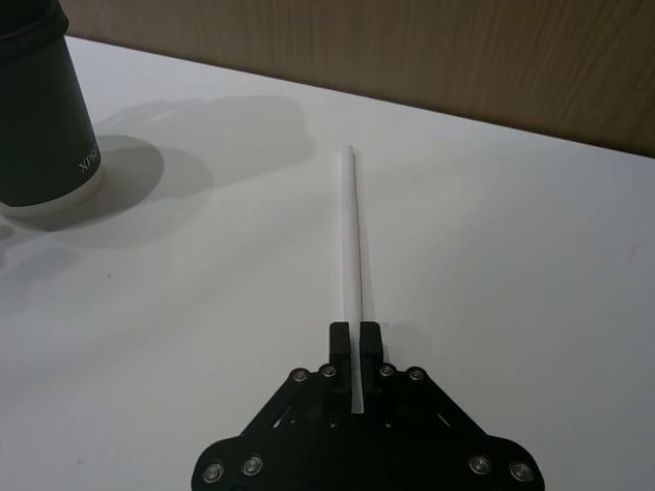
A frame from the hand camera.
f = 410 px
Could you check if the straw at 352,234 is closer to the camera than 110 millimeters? no
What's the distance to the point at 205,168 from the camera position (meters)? 0.265 meters.
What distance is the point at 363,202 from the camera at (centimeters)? Its depth is about 24.6 centimeters.
